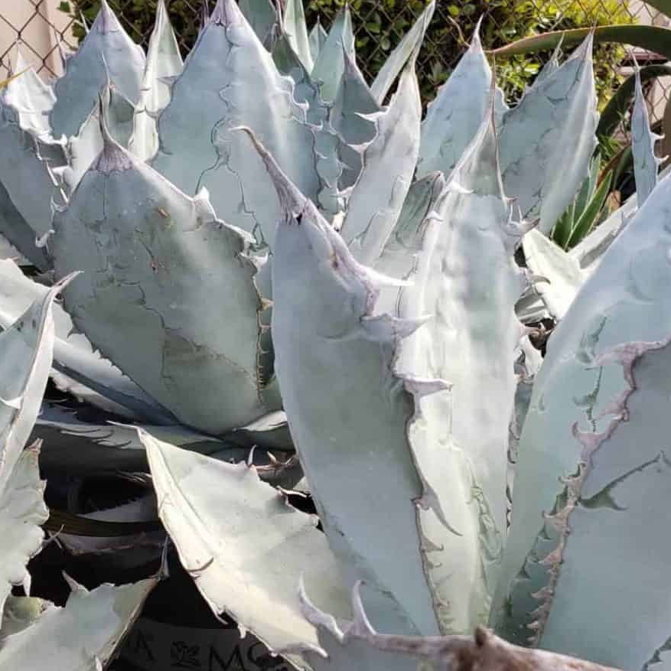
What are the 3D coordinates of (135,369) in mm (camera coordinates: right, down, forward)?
(-134, 23, 573)

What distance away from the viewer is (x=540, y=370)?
416 millimetres

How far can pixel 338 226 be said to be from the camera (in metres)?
0.62

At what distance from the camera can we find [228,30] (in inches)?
25.6

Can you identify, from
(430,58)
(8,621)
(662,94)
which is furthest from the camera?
(662,94)

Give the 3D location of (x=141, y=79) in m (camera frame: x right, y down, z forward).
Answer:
(-0.18, -0.24, 0.81)

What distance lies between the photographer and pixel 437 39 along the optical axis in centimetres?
333

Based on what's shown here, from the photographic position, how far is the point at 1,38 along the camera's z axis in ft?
14.9

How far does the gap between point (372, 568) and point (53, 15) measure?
5041 millimetres

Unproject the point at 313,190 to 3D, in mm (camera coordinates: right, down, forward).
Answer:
(-18, -116, 686)

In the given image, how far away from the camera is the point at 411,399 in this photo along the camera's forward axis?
12.9 inches

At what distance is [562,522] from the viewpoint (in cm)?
34

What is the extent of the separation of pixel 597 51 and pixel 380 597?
3.50 meters

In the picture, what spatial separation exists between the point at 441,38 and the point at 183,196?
3061 millimetres

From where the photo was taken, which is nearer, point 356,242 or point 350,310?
point 350,310

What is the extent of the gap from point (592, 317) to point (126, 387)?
0.37 m

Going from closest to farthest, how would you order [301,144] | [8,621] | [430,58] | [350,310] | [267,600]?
1. [350,310]
2. [267,600]
3. [8,621]
4. [301,144]
5. [430,58]

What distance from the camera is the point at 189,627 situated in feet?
1.84

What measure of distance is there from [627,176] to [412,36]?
85 centimetres

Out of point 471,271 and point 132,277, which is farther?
point 132,277

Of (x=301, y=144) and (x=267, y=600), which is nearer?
(x=267, y=600)

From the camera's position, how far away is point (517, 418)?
19.5 inches

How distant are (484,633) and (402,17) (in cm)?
342
